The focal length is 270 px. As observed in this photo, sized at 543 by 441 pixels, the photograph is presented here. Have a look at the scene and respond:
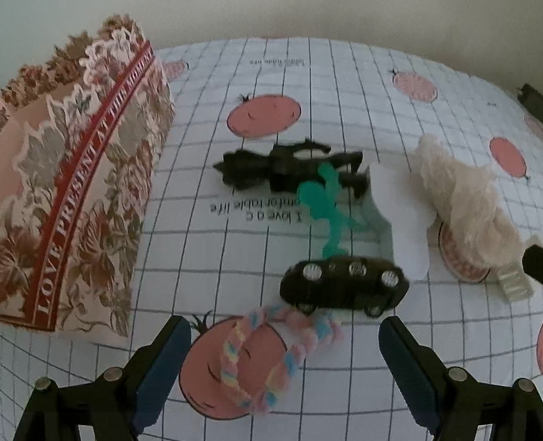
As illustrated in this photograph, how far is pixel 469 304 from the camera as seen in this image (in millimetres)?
154

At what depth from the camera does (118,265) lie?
0.16m

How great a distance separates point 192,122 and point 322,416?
26.8 cm

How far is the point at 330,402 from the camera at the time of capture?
0.436ft

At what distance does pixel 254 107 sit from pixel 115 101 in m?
0.14

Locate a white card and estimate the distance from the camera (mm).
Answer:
(398,217), 165 mm

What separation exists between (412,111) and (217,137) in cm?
20.7

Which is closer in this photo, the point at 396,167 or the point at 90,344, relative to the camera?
the point at 90,344

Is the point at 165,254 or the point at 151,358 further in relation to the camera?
the point at 165,254

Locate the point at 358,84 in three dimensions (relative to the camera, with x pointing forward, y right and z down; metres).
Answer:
(0.271, 0.097, -0.159)

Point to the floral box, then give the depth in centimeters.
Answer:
(56, 217), 10.0 centimeters

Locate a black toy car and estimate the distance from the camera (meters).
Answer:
[345,285], 0.139 meters

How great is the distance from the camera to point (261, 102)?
25.6 cm

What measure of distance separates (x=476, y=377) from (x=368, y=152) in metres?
0.20

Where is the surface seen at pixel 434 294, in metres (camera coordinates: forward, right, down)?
(0.161, 0.116, 0.050)

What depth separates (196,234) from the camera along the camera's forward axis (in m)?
0.19

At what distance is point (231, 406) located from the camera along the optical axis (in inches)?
5.27

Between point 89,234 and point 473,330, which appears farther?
point 473,330

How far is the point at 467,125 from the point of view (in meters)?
0.25

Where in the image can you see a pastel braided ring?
[266,366]

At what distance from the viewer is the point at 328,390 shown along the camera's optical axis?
0.14 meters
